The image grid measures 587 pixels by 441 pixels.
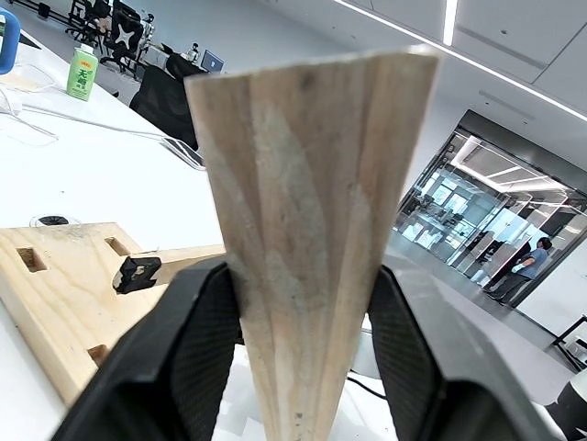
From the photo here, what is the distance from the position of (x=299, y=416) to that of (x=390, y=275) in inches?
2.64

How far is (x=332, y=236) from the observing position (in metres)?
0.07

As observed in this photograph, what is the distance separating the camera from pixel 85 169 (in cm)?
50.0

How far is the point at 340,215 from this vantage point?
0.06 meters

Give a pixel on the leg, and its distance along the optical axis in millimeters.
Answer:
[308, 210], 63 millimeters

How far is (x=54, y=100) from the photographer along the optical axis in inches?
27.07

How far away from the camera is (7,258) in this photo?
0.834ft

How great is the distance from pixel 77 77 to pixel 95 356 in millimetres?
873

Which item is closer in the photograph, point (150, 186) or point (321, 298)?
point (321, 298)

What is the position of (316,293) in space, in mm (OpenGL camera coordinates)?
(5, -14, -74)

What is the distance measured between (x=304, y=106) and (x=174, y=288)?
0.05m

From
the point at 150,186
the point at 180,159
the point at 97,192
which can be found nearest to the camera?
the point at 97,192

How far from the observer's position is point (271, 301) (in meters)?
0.08

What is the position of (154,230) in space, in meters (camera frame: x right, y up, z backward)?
(-0.235, 0.016, -0.451)

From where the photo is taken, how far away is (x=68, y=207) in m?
0.39

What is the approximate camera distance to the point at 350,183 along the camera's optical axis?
0.198 ft

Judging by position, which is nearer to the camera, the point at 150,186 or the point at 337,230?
the point at 337,230

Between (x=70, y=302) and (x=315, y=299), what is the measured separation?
279mm
